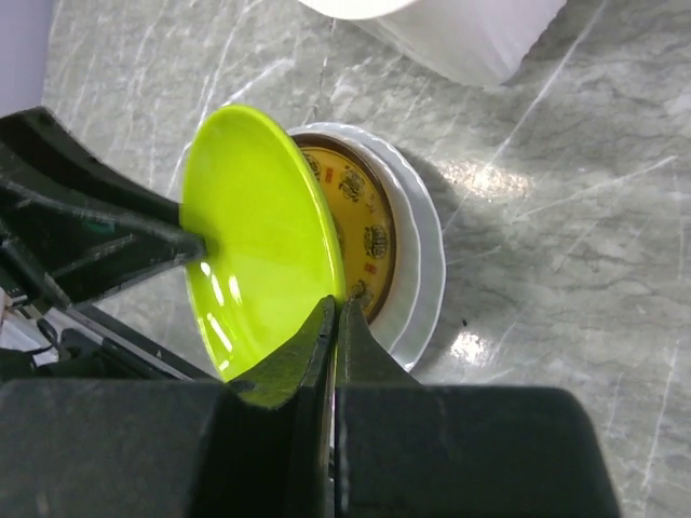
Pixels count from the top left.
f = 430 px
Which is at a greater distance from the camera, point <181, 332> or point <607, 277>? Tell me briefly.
Farther: point <181, 332>
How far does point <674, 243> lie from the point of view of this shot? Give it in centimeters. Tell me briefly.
Around 23.3 cm.
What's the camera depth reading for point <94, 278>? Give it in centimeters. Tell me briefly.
Close to 24.1 cm.
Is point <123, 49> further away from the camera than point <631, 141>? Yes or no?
yes
